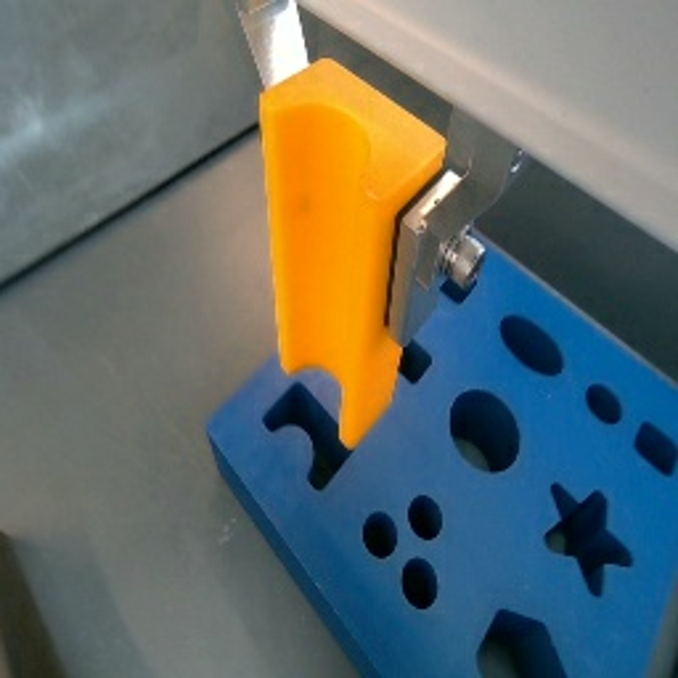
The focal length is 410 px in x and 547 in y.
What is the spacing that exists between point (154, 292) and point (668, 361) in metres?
0.430

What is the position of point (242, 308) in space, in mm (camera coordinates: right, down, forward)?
(-76, -19, 354)

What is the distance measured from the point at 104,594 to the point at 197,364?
0.132 metres

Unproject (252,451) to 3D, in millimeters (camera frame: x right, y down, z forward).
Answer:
(-45, 49, 240)

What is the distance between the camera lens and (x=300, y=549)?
0.215 m

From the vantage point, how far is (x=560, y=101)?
0.067 meters

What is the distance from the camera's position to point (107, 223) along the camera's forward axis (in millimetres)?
397

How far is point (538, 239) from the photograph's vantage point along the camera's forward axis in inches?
14.77

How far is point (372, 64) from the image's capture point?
43.6 cm

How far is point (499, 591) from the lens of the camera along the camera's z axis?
8.19 inches

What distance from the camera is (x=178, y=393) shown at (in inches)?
12.36

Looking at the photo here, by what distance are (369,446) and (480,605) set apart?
83 mm

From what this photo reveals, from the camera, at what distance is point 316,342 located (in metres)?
0.172

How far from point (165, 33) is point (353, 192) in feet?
1.326

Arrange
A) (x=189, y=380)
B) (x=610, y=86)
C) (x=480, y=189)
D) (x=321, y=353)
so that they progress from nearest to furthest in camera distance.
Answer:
(x=610, y=86) → (x=480, y=189) → (x=321, y=353) → (x=189, y=380)

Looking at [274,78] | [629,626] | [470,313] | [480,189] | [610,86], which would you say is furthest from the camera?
[470,313]

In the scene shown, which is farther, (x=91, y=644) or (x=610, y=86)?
(x=91, y=644)

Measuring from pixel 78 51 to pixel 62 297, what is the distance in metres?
0.179

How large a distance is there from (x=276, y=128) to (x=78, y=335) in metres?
0.292

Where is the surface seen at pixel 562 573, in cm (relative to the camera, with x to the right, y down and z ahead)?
(12.0, 9.2, 21.3)

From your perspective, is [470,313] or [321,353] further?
[470,313]

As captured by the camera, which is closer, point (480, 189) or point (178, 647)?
point (480, 189)

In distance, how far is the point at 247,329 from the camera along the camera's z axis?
0.344 meters
